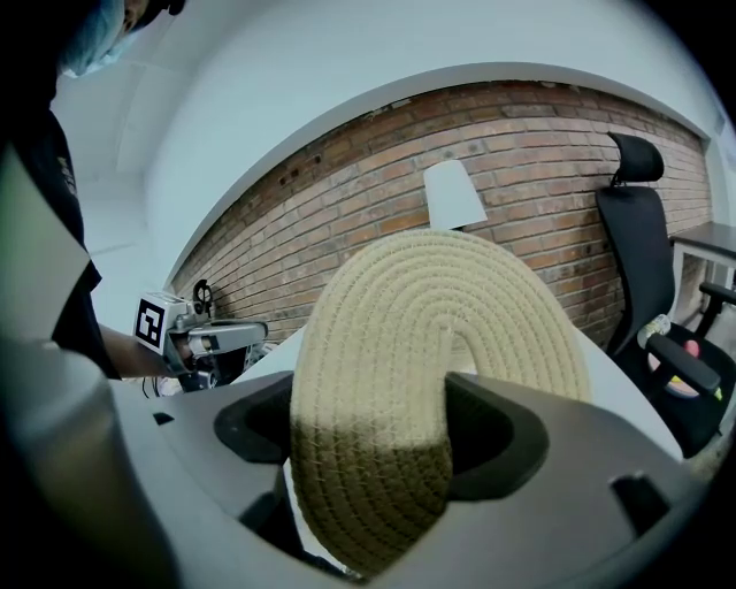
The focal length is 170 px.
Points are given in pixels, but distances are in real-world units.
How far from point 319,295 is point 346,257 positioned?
22.7 centimetres

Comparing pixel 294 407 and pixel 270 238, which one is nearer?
pixel 294 407

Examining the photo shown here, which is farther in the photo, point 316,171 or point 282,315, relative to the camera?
point 282,315

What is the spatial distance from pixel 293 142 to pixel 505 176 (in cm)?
74.1

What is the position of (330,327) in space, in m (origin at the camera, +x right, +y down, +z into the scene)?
(-0.021, 0.019, 0.086)

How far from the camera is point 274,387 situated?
6.3 cm

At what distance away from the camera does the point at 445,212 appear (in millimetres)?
404

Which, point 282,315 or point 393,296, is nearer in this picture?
point 393,296

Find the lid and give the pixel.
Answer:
[436,345]

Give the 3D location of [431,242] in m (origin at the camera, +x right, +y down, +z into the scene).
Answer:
(0.039, -0.031, 0.106)

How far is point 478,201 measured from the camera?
37.2 centimetres

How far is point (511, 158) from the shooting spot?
1.279 ft

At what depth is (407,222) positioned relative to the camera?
1.852 feet

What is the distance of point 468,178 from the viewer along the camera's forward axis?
365 millimetres

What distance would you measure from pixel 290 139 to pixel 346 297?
0.705 m

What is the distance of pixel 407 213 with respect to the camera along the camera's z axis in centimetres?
55.5

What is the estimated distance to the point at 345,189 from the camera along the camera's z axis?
0.590 metres

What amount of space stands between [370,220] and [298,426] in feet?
2.043
